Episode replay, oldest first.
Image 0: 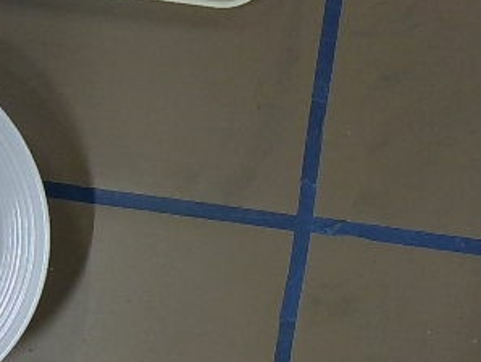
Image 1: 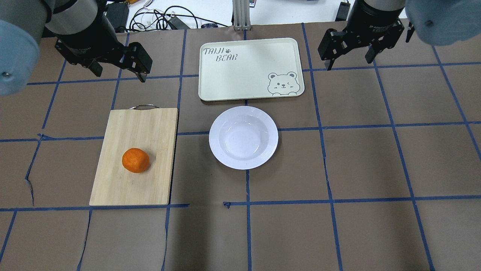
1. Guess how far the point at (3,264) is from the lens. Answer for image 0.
17.7in
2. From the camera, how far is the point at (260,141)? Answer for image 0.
18.2in
